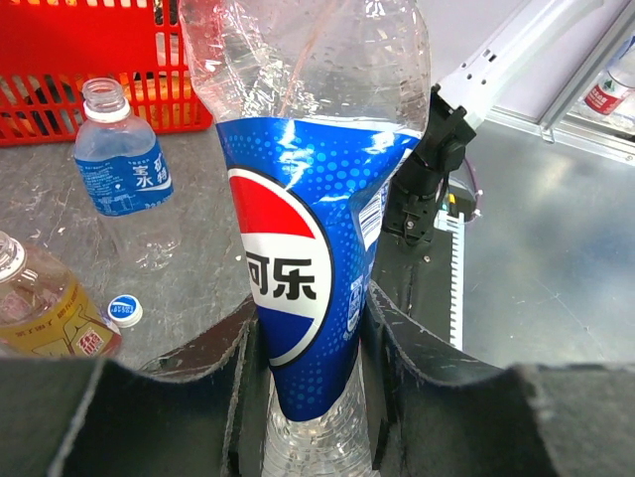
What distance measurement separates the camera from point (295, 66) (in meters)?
0.096

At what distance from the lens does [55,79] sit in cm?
43.5

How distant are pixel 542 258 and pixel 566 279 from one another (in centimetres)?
4.1

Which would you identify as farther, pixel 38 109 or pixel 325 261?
pixel 38 109

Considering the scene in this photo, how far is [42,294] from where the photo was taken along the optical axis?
249 millimetres

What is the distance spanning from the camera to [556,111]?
2.443 ft

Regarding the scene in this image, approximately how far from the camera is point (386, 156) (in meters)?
0.098

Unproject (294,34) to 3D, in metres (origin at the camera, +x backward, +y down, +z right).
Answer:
(-0.096, -0.051, -0.007)

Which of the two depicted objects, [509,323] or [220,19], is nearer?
[220,19]

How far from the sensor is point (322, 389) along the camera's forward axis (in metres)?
0.107

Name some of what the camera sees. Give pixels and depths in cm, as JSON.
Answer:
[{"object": "Pepsi bottle", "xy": [317, 248], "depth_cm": 9.5}, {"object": "amber bottle", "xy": [40, 309], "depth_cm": 24.9}]

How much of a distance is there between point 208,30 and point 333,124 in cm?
4.3

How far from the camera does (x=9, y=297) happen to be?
0.776 feet

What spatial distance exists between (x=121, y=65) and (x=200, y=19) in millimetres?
425

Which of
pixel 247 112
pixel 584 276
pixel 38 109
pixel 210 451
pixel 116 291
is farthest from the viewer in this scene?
pixel 584 276

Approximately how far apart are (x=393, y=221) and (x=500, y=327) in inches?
7.47

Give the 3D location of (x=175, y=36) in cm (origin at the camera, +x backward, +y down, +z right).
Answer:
(-44.6, -23.5, -17.2)

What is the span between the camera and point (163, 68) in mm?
465
